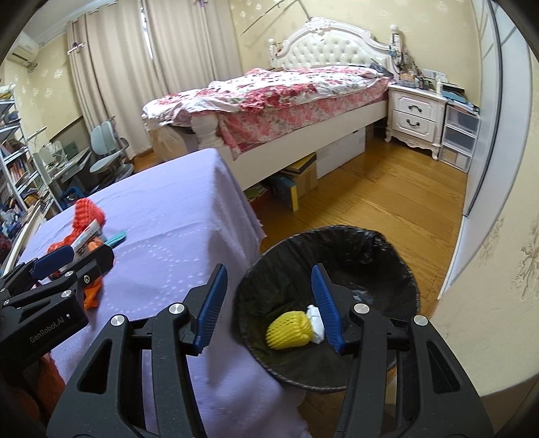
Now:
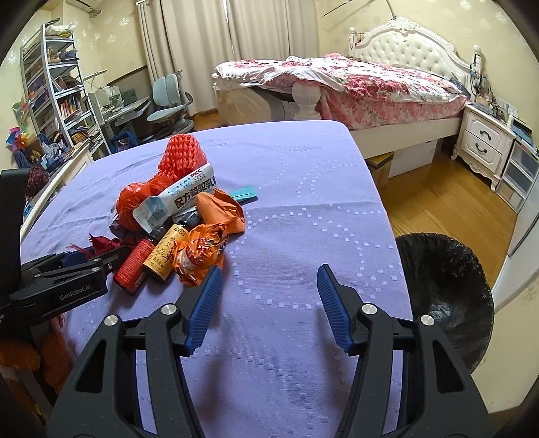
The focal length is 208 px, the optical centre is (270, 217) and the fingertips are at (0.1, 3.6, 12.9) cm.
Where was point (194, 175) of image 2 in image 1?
[86, 231]
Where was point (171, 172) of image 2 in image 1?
[79, 230]
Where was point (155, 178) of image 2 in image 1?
[68, 236]
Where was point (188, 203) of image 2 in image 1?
[85, 251]
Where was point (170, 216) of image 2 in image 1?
[76, 263]
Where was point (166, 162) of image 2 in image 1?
[75, 222]
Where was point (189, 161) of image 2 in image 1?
[86, 219]
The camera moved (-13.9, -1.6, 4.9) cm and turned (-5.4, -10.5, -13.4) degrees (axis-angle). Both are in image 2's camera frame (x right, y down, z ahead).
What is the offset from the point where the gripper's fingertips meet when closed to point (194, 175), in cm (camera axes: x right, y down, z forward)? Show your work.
In image 1: (86, 231)
Lens distortion: too large to triangulate
Depth by eye ≈ 20.4 cm
Right of the camera ≈ -7.9 cm
Down from the camera ≈ -4.4 cm
From the fingertips = (right, down, depth) - fingertips = (-7.9, -4.4, 20.4) - (0.1, 3.6, 12.9) = (-8.0, -8.0, 7.5) cm
Between the fingers? no
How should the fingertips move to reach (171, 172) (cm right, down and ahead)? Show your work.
In image 1: (79, 230)
Lens distortion: too large to triangulate
Depth by eye ≈ 23.7 cm
Right of the camera ≈ -12.5 cm
Down from the camera ≈ -5.7 cm
From the fingertips = (right, down, depth) - fingertips = (-12.5, -5.7, 23.7) - (0.1, 3.6, 12.9) = (-12.6, -9.3, 10.8) cm
Between the fingers? no
